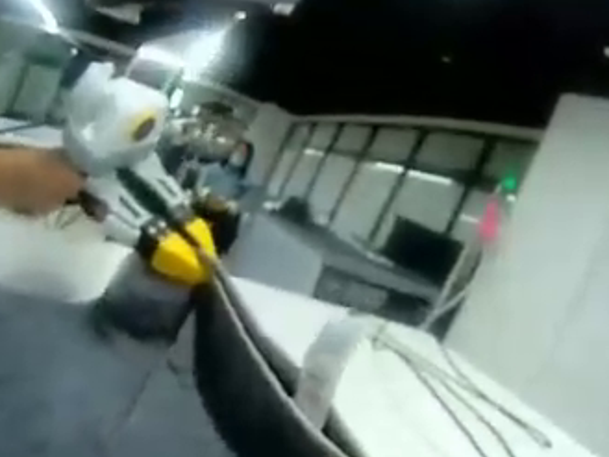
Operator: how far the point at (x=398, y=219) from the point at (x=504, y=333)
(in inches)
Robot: 85.1 in.
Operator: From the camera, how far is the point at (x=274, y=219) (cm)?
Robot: 272.5 cm.
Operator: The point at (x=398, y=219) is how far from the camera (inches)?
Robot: 167.1 in.
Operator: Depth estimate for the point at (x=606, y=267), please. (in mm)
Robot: 1932 mm.
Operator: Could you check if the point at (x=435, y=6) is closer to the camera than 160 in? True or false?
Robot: True.
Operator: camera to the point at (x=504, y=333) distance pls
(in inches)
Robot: 88.1 in.
